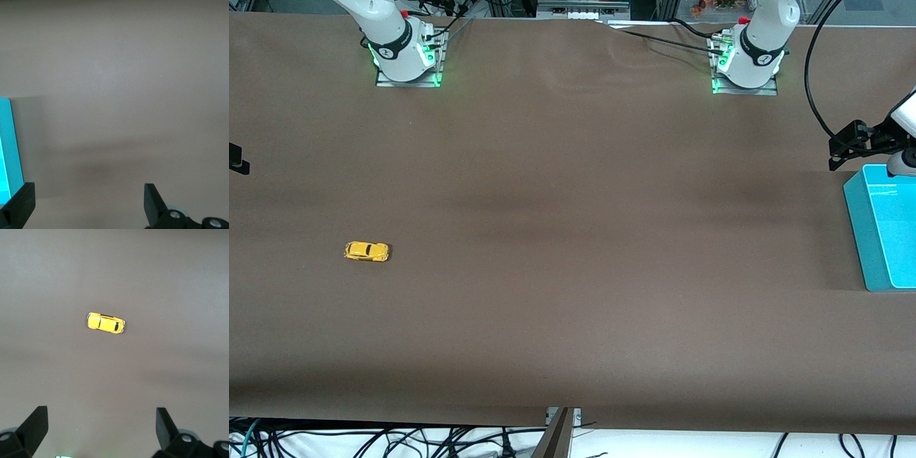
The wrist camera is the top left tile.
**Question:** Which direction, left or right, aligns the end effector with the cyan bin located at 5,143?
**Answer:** left

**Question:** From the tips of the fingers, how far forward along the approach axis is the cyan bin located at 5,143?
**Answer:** about 0.344 meters

